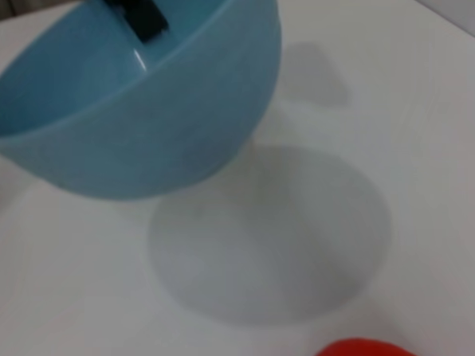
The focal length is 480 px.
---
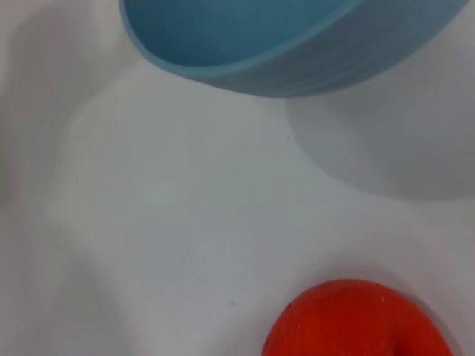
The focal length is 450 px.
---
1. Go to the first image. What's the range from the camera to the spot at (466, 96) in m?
That's 0.400 meters.
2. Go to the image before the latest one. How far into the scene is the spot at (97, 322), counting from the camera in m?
It's roughly 0.279 meters from the lens.
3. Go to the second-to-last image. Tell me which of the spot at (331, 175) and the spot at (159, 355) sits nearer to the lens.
Going with the spot at (159, 355).
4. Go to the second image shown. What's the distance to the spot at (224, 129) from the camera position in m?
I'd estimate 0.273 meters.
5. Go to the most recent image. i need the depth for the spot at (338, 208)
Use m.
Roughly 0.231 meters from the viewpoint.
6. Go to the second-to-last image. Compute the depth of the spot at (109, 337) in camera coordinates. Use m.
I'd estimate 0.272 meters.
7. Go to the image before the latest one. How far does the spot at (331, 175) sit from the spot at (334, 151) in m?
Looks like 0.025 meters.
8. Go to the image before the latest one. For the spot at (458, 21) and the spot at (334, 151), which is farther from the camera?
The farther one is the spot at (458, 21).
